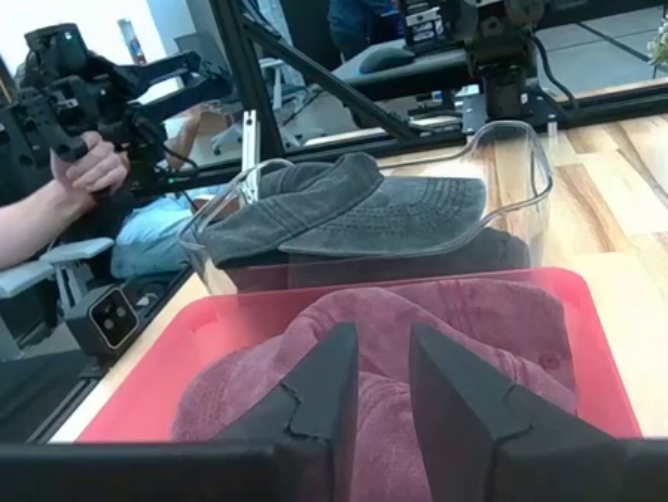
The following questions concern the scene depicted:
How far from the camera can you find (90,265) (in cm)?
157.0

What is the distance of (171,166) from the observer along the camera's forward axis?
0.88 m

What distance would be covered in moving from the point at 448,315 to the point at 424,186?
12.2cm

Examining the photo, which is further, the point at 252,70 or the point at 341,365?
the point at 252,70

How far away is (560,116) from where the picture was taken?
66.0cm

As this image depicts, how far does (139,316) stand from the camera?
454 millimetres

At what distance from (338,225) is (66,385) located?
28.3 centimetres

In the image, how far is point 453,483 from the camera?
75 millimetres

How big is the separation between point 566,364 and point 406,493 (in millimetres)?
97

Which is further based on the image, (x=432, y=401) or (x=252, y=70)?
(x=252, y=70)

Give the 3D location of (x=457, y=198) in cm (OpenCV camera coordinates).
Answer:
(8.2, -3.4, 31.9)

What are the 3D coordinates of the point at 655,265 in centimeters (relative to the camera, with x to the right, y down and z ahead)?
(24.4, 1.1, 35.8)

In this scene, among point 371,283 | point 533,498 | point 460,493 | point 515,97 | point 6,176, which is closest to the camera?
point 533,498

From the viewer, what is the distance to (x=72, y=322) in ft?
1.32

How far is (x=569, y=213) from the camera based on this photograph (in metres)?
0.46

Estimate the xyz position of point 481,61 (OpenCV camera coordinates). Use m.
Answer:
(0.196, -0.251, 0.640)

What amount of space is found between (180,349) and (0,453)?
302 mm

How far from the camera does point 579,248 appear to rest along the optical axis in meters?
0.41

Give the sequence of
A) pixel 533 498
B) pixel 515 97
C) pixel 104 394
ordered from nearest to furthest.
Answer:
pixel 533 498, pixel 104 394, pixel 515 97

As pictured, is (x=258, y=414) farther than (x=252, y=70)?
No

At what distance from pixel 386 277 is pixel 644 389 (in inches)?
6.30

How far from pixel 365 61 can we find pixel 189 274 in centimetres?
77.2

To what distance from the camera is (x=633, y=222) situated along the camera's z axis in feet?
1.37
